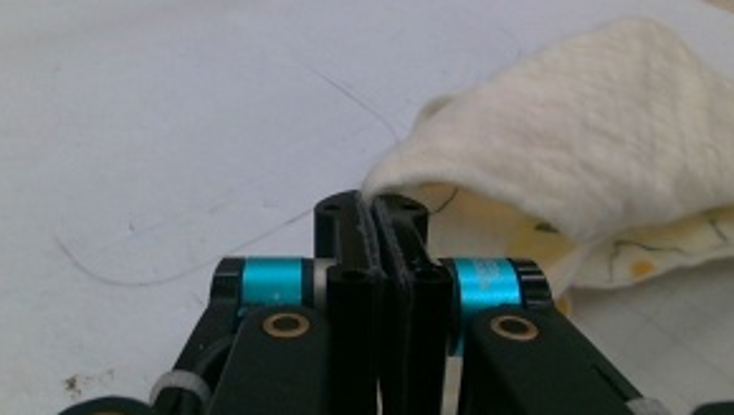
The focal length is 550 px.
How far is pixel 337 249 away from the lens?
0.278 ft

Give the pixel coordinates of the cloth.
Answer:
(623, 137)

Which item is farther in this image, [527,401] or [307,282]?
[307,282]

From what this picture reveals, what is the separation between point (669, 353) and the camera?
0.607ft

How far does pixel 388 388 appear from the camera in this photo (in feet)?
0.264

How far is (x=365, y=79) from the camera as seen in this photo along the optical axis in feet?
0.911

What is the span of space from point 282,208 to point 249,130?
0.049 m

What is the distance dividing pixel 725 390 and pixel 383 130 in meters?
0.153

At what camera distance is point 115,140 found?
21.2cm

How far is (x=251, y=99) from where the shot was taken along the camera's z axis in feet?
0.815

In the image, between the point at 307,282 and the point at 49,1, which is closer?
the point at 307,282

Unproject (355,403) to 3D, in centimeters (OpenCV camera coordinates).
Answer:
(-0.2, 2.8, 7.7)

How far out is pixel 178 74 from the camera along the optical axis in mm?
253

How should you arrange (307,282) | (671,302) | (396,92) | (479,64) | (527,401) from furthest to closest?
1. (479,64)
2. (396,92)
3. (671,302)
4. (307,282)
5. (527,401)

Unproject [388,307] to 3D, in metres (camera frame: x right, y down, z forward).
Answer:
(0.003, 0.014, 0.080)

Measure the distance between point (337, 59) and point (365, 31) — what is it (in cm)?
4.0

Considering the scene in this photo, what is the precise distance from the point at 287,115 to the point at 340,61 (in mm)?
58

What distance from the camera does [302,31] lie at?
305 millimetres
